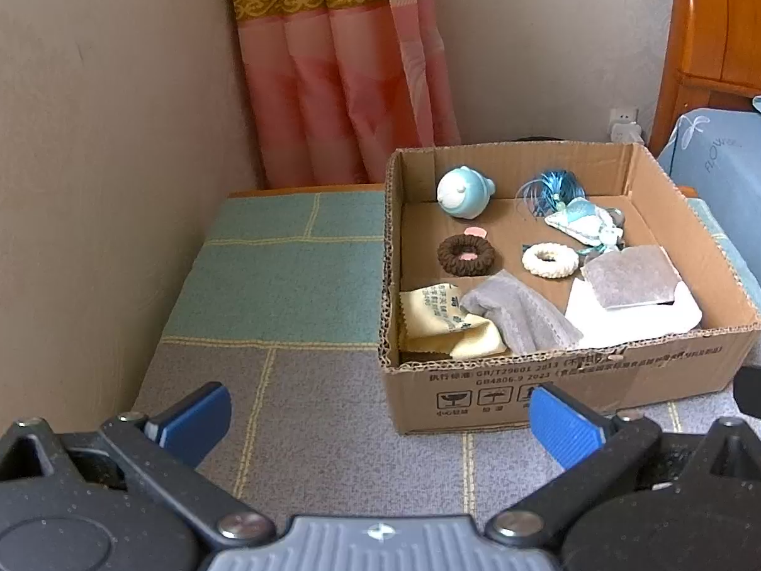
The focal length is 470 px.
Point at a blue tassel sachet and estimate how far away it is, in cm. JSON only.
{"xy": [575, 216], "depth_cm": 39.5}
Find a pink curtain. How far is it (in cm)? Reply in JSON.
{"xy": [336, 43], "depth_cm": 64.0}
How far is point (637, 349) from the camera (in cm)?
23.7
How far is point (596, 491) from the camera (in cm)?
6.6
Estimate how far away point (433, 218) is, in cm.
44.3
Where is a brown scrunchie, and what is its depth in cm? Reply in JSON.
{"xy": [466, 254], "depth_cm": 39.7}
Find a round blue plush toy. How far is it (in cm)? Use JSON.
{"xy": [465, 194], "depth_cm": 40.5}
